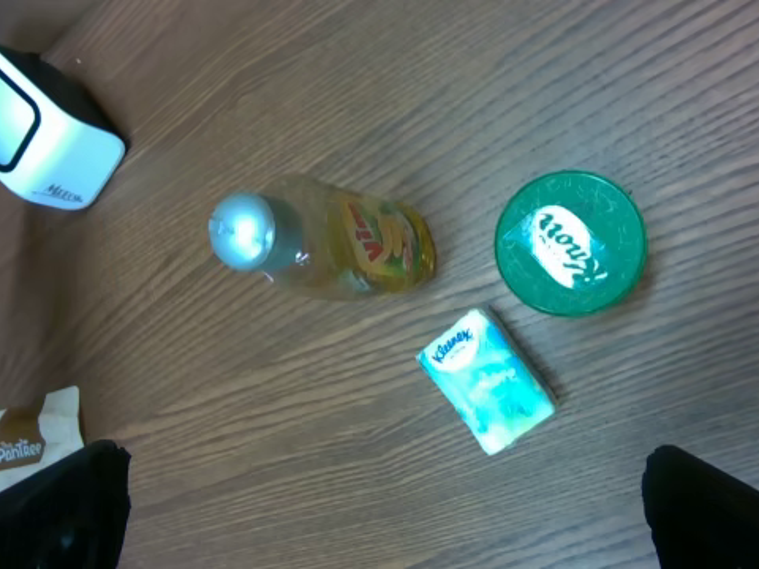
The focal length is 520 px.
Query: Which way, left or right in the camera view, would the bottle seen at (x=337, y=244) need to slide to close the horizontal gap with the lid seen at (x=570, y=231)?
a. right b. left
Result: a
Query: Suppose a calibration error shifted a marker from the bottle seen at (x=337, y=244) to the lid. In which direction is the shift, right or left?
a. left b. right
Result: b
